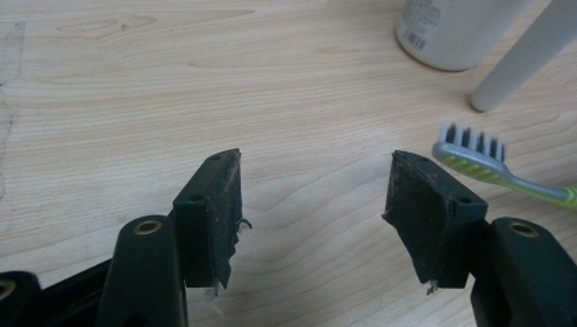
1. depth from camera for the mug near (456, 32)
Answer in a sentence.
I'd say 0.188 m.
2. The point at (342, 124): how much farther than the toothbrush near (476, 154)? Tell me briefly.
Approximately 0.082 m.
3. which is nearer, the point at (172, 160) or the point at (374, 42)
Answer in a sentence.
The point at (172, 160) is closer to the camera.
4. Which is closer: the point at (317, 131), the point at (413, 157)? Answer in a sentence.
That's the point at (413, 157).
